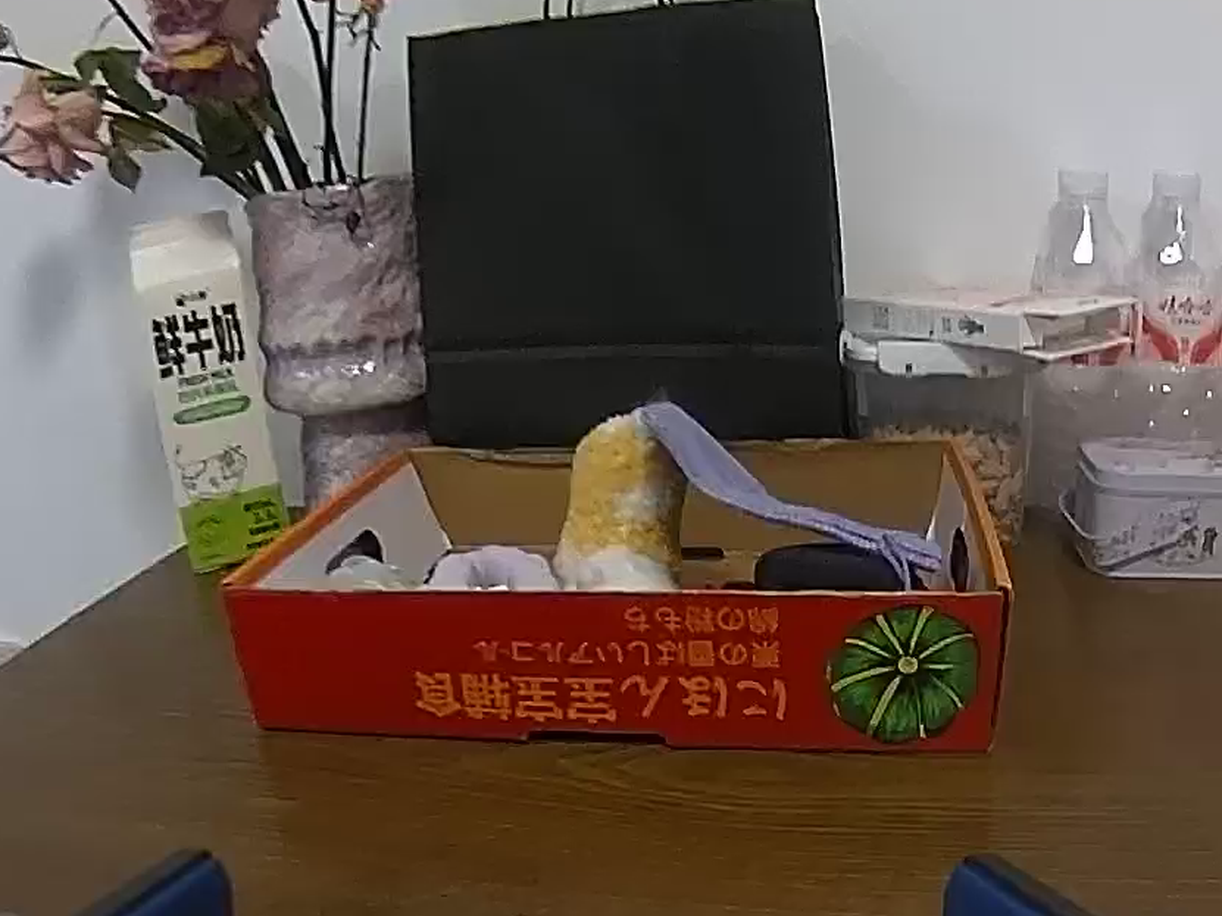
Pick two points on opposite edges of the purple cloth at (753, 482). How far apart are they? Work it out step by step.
Actual span ≈ 13.0 cm
Edges: (648, 427), (920, 571)
Span in the image = √((920 - 648)² + (571 - 427)²) = 308 px
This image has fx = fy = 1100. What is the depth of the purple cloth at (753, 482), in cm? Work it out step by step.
Distance = focal length × actual span / span in the image = 1100 × 13.0 / 308 = 46.4 cm
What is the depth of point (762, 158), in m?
0.55
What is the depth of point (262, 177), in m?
0.68
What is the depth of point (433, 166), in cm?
61.1
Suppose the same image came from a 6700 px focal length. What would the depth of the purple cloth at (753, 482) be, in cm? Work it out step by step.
Distance = focal length × actual span / span in the image = 6700 × 13.0 / 308 = 282.8 cm
